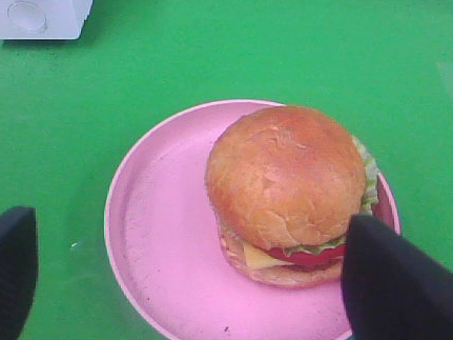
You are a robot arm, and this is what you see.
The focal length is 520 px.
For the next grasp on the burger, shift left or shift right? right
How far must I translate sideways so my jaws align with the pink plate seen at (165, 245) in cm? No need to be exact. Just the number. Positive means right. -2
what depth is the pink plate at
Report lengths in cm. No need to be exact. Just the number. 38
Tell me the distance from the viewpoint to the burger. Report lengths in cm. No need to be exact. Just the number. 31
